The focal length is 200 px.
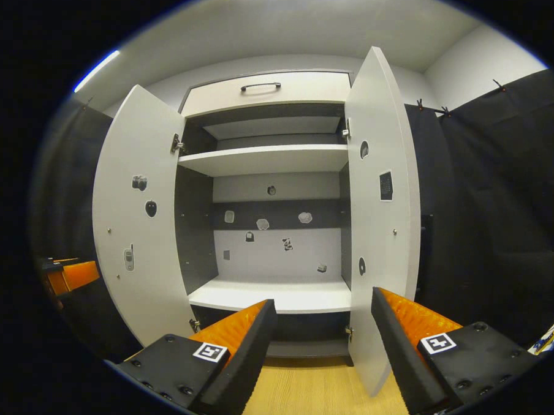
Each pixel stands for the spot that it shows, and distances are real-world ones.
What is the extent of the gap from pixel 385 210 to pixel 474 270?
3.553 ft

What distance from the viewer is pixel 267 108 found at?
530 millimetres

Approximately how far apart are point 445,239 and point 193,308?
1302 mm

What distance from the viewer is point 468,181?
722 mm

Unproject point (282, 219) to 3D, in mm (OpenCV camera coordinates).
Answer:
(21, 57, 831)

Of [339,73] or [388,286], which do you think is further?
[339,73]

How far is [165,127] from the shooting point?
1.504 feet

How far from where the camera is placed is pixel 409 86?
1152mm

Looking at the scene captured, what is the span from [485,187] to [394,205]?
103.1cm

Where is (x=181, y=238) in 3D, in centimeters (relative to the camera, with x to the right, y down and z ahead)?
(-32.9, 11.2, 60.4)

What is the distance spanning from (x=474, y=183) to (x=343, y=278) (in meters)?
0.981

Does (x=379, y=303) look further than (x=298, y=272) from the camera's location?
No

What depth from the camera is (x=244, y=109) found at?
0.525 metres

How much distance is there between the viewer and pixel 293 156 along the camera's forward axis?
0.576 m

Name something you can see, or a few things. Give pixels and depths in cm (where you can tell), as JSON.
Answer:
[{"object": "wooden floor", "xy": [317, 394]}, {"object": "white shoe cabinet", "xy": [268, 159], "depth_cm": 61.3}, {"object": "back panel", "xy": [274, 251], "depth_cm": 83.0}, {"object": "dark handle", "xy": [277, 85], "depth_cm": 48.6}]

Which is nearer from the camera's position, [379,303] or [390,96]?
[379,303]

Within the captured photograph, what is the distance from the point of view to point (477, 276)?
587mm

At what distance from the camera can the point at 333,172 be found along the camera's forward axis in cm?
80.7
